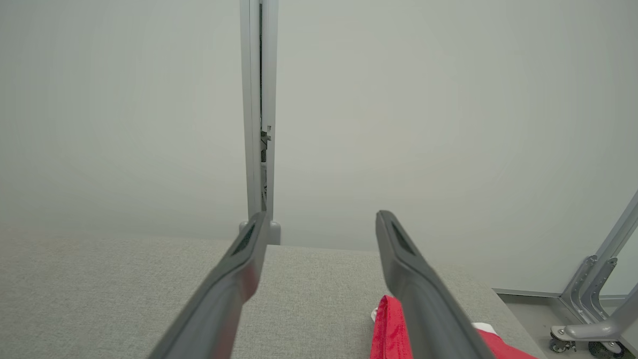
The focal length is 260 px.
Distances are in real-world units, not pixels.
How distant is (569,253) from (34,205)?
145.8cm

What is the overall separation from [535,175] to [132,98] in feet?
3.086

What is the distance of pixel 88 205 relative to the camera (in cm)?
65.6

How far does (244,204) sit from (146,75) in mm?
350

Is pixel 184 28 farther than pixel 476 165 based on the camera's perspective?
No

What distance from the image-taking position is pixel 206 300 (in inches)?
2.65

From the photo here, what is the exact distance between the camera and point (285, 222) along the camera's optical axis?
699mm

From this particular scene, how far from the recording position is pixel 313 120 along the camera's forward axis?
581mm

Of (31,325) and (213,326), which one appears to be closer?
(213,326)

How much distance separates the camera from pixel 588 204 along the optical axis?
2.156 ft

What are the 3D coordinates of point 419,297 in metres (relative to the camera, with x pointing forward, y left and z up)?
(0.071, -0.027, -0.032)

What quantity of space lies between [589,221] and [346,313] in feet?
2.567

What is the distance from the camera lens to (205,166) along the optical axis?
24.35 inches

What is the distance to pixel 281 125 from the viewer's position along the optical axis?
1.929 ft

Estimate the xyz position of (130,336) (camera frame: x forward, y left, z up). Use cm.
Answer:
(26.1, 19.0, -15.9)

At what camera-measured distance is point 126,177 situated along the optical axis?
2.061 ft

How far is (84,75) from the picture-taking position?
1.726 ft

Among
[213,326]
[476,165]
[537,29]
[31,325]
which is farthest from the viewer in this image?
[476,165]

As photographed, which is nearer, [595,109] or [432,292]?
[432,292]

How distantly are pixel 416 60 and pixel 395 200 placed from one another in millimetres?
327

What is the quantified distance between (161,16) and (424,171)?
2.108ft

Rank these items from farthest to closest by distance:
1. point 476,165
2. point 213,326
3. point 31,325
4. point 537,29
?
point 476,165 > point 537,29 > point 31,325 > point 213,326

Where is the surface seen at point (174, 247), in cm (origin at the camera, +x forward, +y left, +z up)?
(40.9, 22.4, -10.6)
